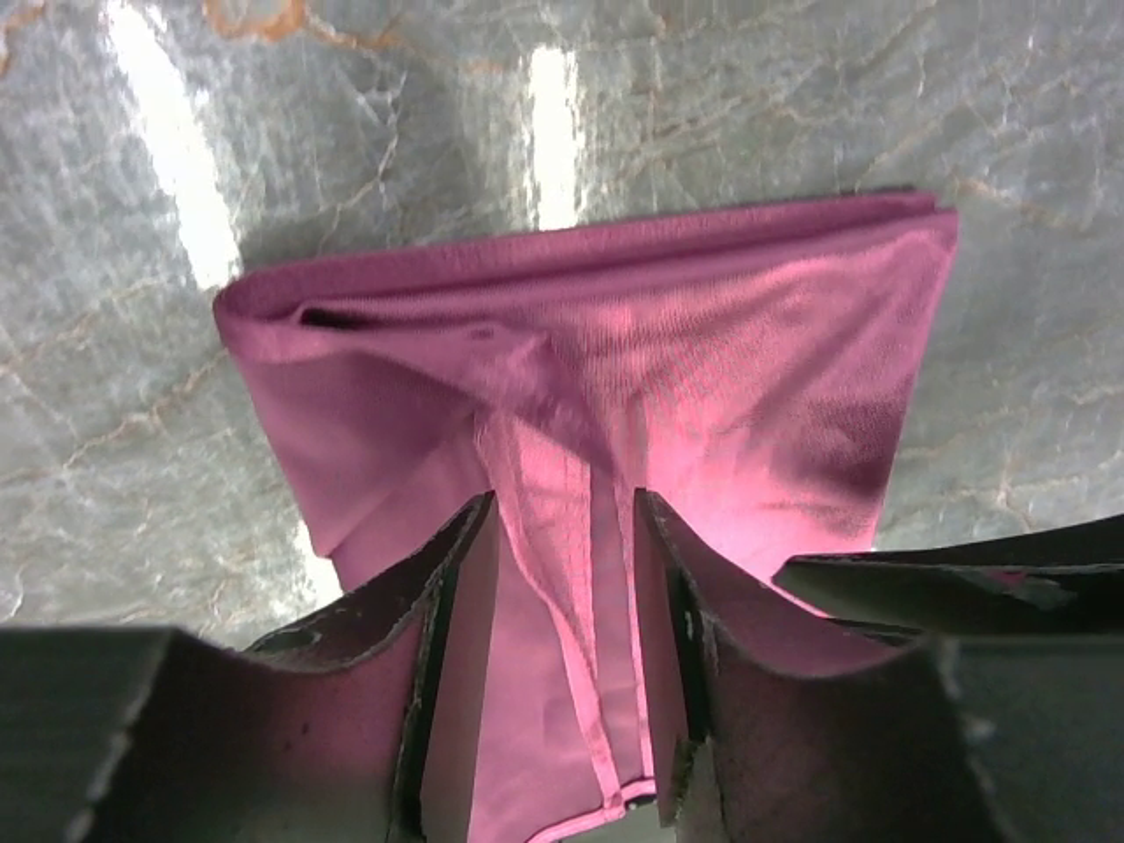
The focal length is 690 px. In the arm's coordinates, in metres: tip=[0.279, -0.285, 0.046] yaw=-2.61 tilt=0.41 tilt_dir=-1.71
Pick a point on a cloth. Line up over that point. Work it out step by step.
Cloth: pixel (720, 360)
Going straight down, the gripper lands at: (536, 441)
Offset right in the image ≈ 0.050 m
Offset up in the image ≈ 0.015 m
Image right, in the arm's axes = (cos(yaw), sin(yaw)) = (cos(-2.61), sin(-2.61)) = (-0.862, -0.507)
Image up, in the arm's axes = (-sin(yaw), cos(yaw)) = (0.507, -0.862)
Move = offset right × image right + offset up × image up = 0.050 × (-0.862, -0.507) + 0.015 × (0.507, -0.862) = (-0.035, -0.038) m
New position = tip + move = (0.279, -0.285) + (-0.035, -0.038) = (0.244, -0.323) m
Distance to move = √((-0.035)² + (-0.038)²) = 0.052 m
Lined up before the move (within 0.02 m)? 0.052 ≥ 0.02, so no
